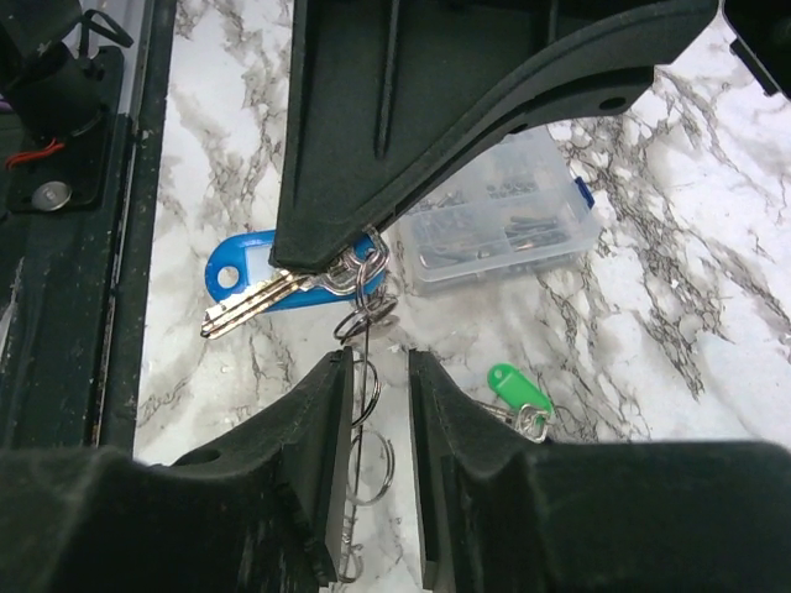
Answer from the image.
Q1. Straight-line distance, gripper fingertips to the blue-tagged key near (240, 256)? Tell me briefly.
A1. Right now, the blue-tagged key near (240, 256) is 52 millimetres from the gripper tips.

